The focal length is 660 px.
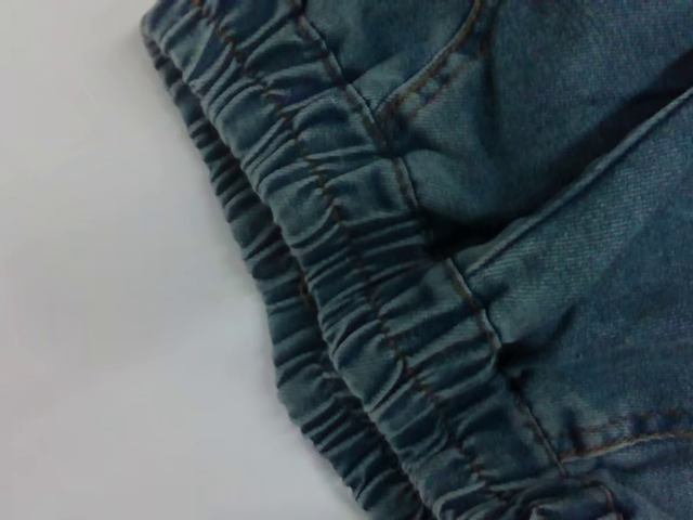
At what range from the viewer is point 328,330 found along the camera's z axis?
0.636 feet

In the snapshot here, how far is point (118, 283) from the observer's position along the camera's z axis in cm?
20.2

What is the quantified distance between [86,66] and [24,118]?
0.025 m

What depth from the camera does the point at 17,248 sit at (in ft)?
0.671

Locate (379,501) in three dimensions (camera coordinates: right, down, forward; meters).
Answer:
(0.012, 0.071, 0.199)

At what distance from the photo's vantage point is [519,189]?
19.2cm

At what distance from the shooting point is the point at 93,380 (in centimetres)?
20.2

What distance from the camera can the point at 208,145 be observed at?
0.200 metres

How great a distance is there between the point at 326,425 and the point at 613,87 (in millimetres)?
126

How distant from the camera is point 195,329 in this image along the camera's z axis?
0.200 meters

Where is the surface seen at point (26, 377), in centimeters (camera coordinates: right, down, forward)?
(-9.5, 3.5, 20.3)

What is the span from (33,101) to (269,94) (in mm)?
76

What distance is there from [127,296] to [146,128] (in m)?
0.052

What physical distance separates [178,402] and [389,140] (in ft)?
0.330

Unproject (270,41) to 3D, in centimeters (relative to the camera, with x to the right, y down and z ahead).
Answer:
(-2.0, -6.4, 19.3)

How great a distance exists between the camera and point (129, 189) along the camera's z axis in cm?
20.2

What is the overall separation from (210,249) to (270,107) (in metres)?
0.046

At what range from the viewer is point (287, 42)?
0.193 metres
